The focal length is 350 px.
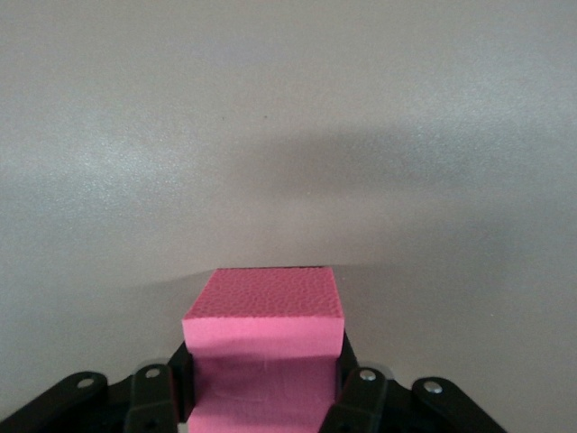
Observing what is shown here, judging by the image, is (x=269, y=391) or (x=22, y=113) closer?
(x=269, y=391)

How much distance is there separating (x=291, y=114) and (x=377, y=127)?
43 millimetres

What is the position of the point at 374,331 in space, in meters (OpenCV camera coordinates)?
(0.046, 0.061, 0.191)

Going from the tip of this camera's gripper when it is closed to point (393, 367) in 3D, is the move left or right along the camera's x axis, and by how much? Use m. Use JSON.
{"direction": "right", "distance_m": 0.068}

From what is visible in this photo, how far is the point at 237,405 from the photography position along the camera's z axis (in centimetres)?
13.0

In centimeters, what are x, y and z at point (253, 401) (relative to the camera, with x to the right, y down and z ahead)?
(-1.4, 6.8, 13.0)

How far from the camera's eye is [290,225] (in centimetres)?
17.9

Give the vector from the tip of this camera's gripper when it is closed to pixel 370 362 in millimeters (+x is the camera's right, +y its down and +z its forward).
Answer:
(54, 17, 30)

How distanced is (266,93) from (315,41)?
0.110ft

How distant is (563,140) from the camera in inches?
7.09

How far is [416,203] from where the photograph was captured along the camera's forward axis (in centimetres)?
18.1

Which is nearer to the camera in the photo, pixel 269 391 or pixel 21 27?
pixel 269 391

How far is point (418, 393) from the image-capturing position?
0.105 meters

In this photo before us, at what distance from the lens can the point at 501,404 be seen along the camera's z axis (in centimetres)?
20.3

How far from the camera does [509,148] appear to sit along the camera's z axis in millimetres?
179

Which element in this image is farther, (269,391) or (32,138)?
(32,138)

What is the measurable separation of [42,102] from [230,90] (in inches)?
3.48

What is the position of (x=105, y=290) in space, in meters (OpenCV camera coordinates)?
(-0.096, 0.036, 0.179)

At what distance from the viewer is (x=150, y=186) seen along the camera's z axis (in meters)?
0.172

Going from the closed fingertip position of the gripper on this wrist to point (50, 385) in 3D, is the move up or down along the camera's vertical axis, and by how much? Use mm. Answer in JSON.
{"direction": "down", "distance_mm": 27}

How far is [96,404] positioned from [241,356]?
0.152 feet

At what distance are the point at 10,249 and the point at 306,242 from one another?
14.9cm

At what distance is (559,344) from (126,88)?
27.0 cm

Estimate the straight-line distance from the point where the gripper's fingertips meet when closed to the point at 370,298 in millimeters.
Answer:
61

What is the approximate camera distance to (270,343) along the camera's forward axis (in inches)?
4.94
